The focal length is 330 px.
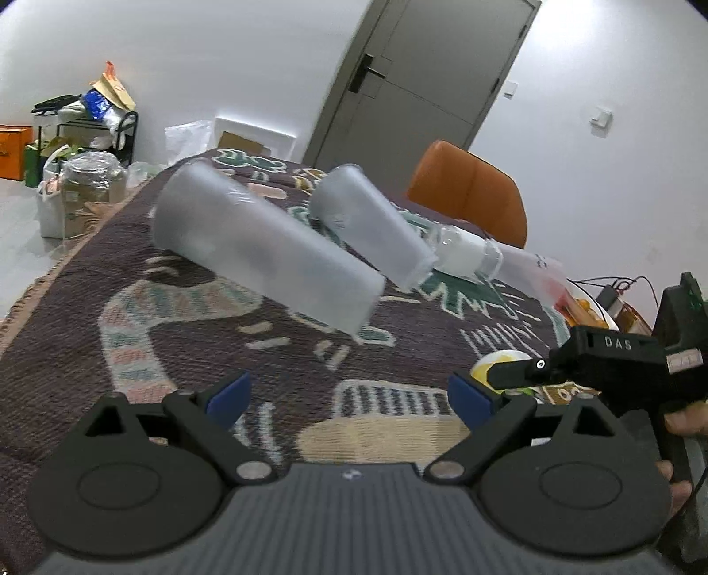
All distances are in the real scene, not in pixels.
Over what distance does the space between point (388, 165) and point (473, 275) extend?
1493 mm

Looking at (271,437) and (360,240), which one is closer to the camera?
(271,437)

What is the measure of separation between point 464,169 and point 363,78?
940mm

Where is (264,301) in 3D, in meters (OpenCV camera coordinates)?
(-0.068, 0.005, 0.255)

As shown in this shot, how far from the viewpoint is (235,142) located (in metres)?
1.485

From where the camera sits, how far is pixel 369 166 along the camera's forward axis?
1.732 meters

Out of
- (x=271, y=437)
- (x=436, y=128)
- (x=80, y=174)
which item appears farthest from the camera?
(x=436, y=128)

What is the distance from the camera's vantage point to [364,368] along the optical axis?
24.4 cm

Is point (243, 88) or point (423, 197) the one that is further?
point (243, 88)

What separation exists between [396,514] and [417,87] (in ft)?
6.111

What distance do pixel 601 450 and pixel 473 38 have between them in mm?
2000

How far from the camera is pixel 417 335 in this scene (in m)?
0.307

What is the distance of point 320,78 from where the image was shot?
1394 mm

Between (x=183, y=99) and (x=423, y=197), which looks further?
(x=183, y=99)

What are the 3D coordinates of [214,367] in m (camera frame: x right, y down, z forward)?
(-0.085, 0.045, 0.190)

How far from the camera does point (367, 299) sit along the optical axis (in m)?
0.246

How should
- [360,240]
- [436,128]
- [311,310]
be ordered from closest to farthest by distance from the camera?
[311,310]
[360,240]
[436,128]

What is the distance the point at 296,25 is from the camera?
1.188 meters

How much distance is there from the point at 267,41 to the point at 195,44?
372mm

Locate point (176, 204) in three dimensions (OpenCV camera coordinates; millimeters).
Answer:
(-128, -67, 211)

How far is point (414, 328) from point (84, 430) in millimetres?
285

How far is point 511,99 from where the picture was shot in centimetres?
139.6

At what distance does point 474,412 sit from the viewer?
11.5cm
